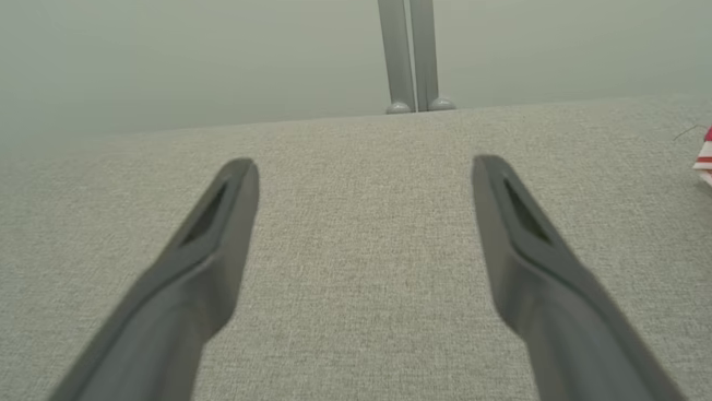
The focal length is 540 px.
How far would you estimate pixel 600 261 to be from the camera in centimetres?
31.1

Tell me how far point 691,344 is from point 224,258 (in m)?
0.259

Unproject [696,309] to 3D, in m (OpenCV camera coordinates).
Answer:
(0.170, 0.054, 0.279)

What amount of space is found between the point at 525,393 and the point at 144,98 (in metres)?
0.779

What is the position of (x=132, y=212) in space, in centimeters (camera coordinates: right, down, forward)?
(-17.2, 0.9, 41.6)

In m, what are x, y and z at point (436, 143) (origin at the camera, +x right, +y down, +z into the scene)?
(0.066, -0.047, 0.446)

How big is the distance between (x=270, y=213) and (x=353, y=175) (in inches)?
2.81

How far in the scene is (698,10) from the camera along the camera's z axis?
663mm

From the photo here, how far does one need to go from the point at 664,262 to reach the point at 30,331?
1.212 ft

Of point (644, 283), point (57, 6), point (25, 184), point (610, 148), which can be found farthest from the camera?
point (57, 6)

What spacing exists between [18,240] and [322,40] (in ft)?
1.618

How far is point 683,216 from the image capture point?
0.333 meters

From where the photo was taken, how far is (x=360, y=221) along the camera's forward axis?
366 millimetres

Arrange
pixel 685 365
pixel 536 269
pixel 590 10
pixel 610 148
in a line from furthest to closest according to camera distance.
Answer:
pixel 590 10
pixel 610 148
pixel 685 365
pixel 536 269

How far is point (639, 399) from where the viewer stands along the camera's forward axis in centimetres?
6.7

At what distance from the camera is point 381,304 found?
307mm

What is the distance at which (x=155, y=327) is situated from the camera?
0.241ft

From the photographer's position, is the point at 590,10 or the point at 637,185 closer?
the point at 637,185

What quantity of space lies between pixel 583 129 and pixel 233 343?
1.032ft

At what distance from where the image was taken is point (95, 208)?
1.416ft

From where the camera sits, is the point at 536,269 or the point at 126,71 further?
the point at 126,71

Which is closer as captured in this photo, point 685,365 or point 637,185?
point 685,365

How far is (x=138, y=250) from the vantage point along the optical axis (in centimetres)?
37.4
